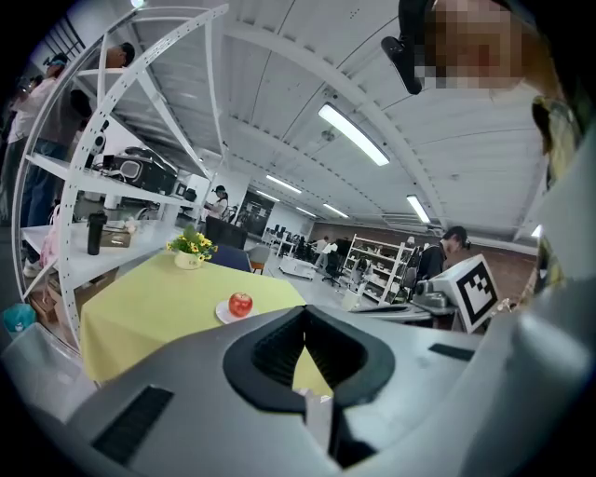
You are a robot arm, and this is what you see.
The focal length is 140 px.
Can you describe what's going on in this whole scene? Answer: This is a wide, fisheye view of a large indoor workspace with long ceiling lights, seen from just behind a dark gripper. A table with a yellow cover holds a red apple on a white plate and a pot of yellow flowers. Metal shelving stands on the left, and several people are around the room.
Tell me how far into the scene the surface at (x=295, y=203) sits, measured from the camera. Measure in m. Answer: 5.19 meters
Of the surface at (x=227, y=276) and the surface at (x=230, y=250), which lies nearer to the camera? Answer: The surface at (x=227, y=276)
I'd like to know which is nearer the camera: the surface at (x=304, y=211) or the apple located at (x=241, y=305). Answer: The apple located at (x=241, y=305)
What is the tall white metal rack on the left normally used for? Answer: Storing things on shelves
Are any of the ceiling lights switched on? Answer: Yes, the ceiling lights are on.
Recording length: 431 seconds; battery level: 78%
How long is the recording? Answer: 431 seconds
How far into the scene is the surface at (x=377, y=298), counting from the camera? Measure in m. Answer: 3.74 meters
